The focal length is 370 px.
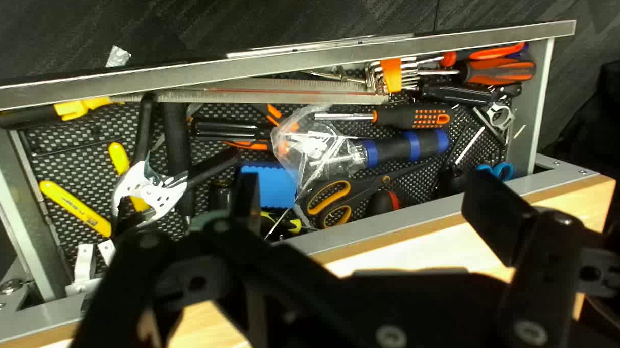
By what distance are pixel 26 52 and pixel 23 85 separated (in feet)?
2.357

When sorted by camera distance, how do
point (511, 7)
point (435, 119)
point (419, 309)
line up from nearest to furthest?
point (419, 309) → point (435, 119) → point (511, 7)

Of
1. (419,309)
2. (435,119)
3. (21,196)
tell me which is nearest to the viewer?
(419,309)

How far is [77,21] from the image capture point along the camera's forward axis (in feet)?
2.773

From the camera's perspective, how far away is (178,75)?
0.328 meters

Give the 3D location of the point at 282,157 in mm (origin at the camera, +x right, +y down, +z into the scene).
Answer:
(-30, -18, 408)

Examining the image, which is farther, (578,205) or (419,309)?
(578,205)

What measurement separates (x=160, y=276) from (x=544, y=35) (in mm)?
551

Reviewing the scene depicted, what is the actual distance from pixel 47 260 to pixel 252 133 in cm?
23.4

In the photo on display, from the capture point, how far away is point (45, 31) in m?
0.832

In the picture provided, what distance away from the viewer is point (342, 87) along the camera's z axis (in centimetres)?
41.8

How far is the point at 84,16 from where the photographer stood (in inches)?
33.34

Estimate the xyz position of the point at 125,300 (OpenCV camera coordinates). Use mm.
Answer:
(-41, 28, 82)

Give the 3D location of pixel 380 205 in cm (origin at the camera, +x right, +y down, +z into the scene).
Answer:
(9.2, 4.1, 49.0)

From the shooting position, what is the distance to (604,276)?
10.9 cm

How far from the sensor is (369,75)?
0.426 m

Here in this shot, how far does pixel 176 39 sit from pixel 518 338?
0.997 m

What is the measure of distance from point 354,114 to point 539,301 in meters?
0.373

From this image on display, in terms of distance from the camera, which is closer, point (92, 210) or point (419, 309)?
point (419, 309)

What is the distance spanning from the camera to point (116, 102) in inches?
13.45

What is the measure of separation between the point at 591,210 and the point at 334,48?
0.448 meters

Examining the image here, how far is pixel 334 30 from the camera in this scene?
1.032 metres

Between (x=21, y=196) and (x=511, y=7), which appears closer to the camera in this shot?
(x=21, y=196)
